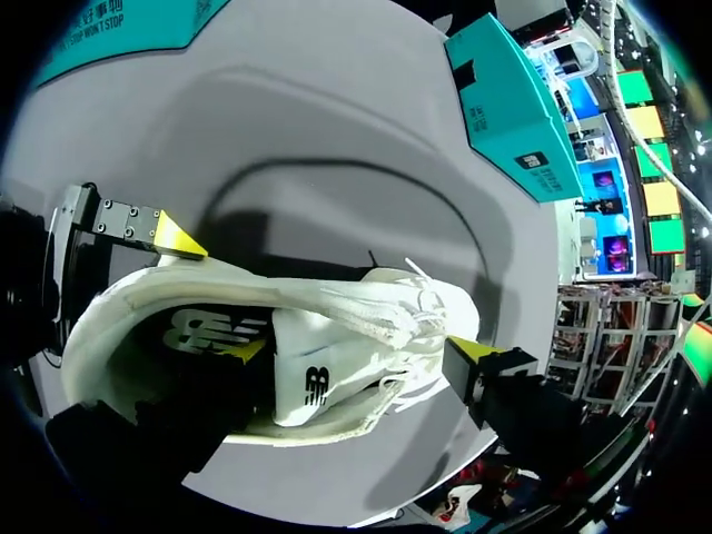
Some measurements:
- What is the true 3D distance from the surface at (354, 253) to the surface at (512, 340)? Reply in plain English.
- I get 0.389 meters.
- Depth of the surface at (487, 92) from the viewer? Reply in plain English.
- That's 0.265 meters.
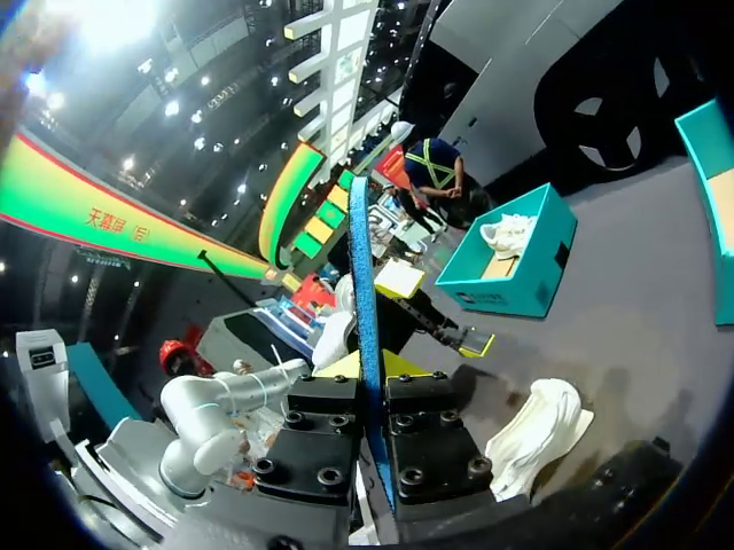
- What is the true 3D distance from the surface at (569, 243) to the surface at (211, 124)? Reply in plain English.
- I get 6.213 meters.
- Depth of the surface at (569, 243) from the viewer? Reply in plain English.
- That's 0.453 meters.
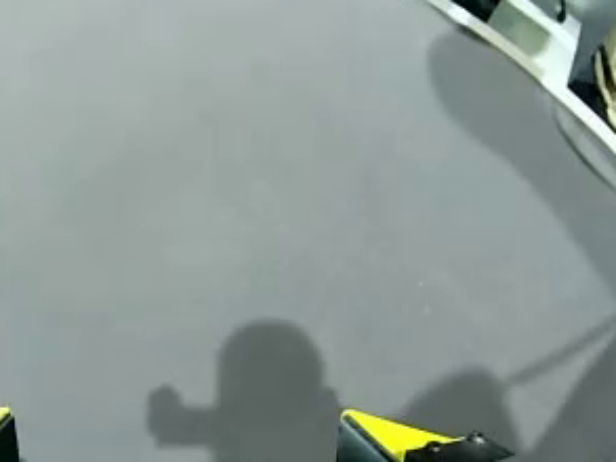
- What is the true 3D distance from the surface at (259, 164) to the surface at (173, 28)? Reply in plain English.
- I get 0.183 meters.
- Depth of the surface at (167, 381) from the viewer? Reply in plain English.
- That's 0.285 meters.
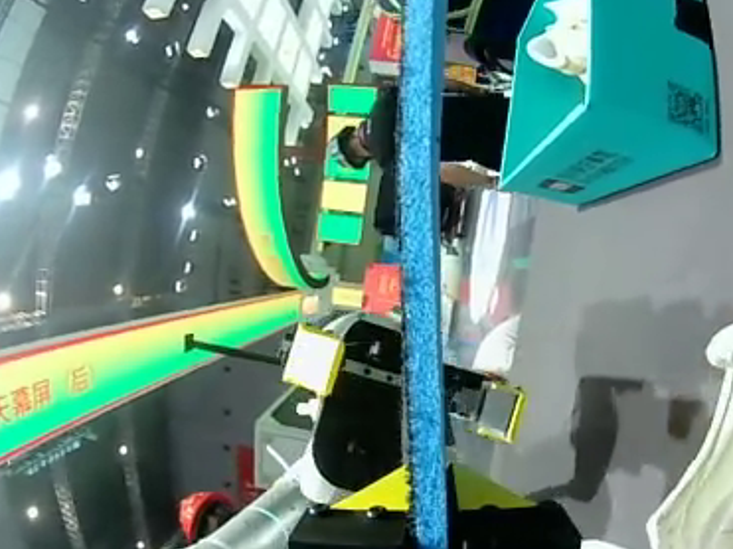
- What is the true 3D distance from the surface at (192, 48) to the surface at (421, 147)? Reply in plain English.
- I get 7.097 meters.
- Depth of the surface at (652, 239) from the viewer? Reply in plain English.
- That's 0.374 meters.
